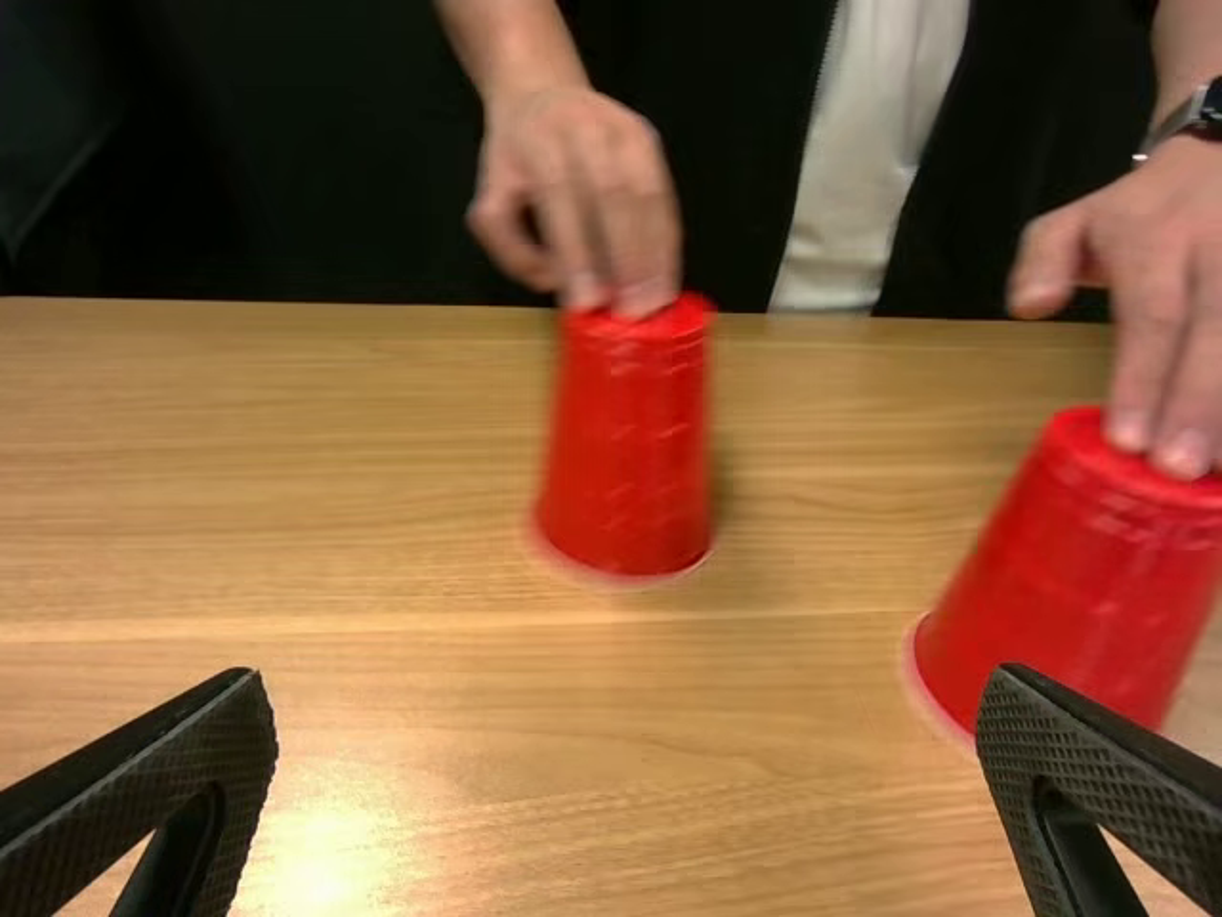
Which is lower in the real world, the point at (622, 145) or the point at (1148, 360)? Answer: The point at (1148, 360).
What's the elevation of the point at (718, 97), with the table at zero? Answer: 6 inches.
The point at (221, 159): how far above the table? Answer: 4 inches.
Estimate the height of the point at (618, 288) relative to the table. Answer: 5 inches.
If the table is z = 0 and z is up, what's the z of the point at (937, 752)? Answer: 0 inches.
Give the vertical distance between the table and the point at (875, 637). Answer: 0 inches.
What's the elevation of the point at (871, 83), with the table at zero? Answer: 7 inches.
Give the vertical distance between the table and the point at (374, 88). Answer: 6 inches.
